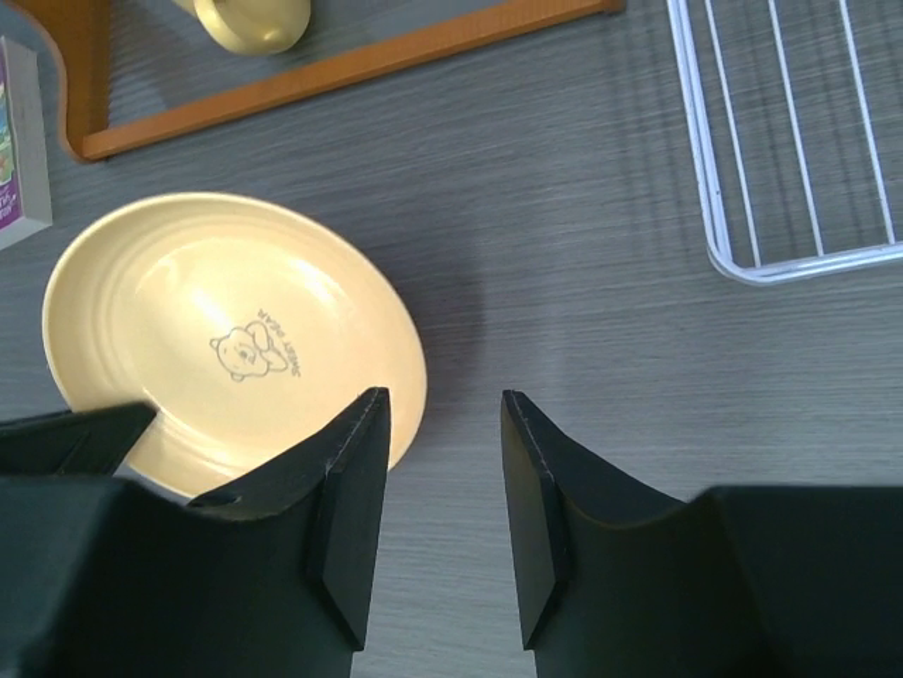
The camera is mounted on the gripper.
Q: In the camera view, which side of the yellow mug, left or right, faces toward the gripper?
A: Right.
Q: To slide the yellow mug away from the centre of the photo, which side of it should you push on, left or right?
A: Right.
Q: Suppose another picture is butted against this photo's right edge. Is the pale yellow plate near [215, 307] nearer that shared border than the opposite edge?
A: No.
